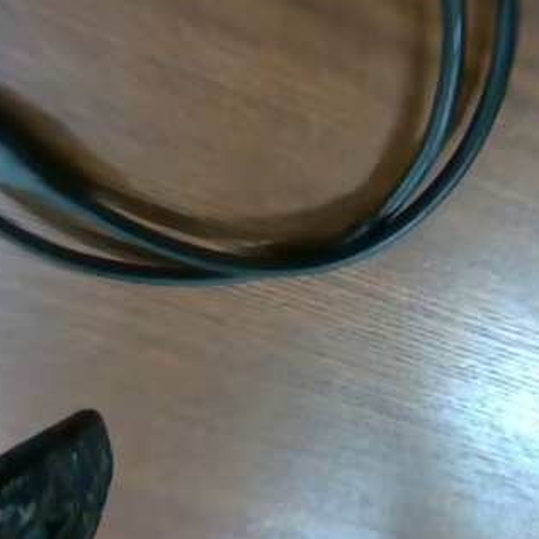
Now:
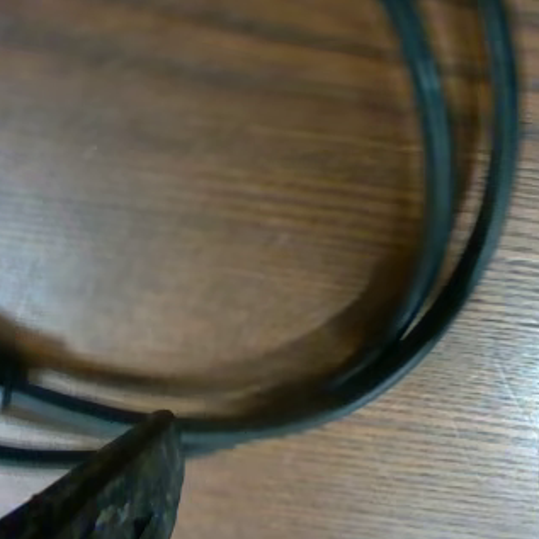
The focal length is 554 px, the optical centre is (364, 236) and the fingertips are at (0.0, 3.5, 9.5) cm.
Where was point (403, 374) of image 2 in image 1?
[378, 251]
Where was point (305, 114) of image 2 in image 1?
[356, 42]
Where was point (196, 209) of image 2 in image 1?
[257, 94]
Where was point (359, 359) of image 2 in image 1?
[349, 233]
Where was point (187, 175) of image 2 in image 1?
[259, 66]
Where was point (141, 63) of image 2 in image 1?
out of view
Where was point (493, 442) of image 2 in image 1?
[430, 318]
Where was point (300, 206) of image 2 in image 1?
[335, 109]
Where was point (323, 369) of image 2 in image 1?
[320, 237]
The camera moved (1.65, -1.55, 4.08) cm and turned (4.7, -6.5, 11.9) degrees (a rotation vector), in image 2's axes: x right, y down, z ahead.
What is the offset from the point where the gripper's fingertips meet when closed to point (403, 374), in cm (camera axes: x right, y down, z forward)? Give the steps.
Match in image 1: (378, 251)
Lens distortion: small
Without the rotation = (378, 251) rotated by (-4.7, 6.5, -11.9) degrees = (449, 287)
Parallax in y = 287 - 374 = -87 px
Pixels from centre = 287 - 236 = 51 px
Depth = (focal length * move down - pixels from centre * move ahead) / parallax = (554 * (-1.55) - 51 * 4.08) / (-87) = (-858.7 - 208.08) / (-87) = -1066.78 / (-87) = 12.3 cm
Right of the camera = (x - centre x) * depth / focal length = (403 - 364) * 12.3 / 554 = 0.9 cm
Down from the camera = (y - centre y) * depth / focal length = (374 - 236) * 12.3 / 554 = 3.1 cm
From the fingertips = (right, down, depth) - fingertips = (0.9, 3.1, 12.3) - (0.0, 3.5, 9.5) = (0.9, -0.4, 2.8) cm
Between the fingers? no
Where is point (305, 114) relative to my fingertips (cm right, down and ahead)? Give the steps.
Match in image 1: (356, 42)
Lens distortion: small
Without the rotation = (356, 42) rotated by (-4.7, 6.5, -11.9) degrees = (384, 91)
Parallax in x = 384 - 305 = 79 px
Pixels from centre = 384 - 364 = 20 px
Depth = (focal length * move right - pixels from centre * move ahead) / parallax = (554 * 1.65 - 20 * 4.08) / 79 = (914.1 - 81.6) / 79 = 832.5 / 79 = 10.5 cm
Right of the camera = (x - centre x) * depth / focal length = (305 - 364) * 10.5 / 554 = -1.1 cm
Down from the camera = (y - centre y) * depth / focal length = (114 - 236) * 10.5 / 554 = -2.3 cm
From the fingertips = (right, down, depth) - fingertips = (-1.1, -2.3, 10.5) - (0.0, 3.5, 9.5) = (-1.1, -5.8, 1.0) cm
Between the fingers? no
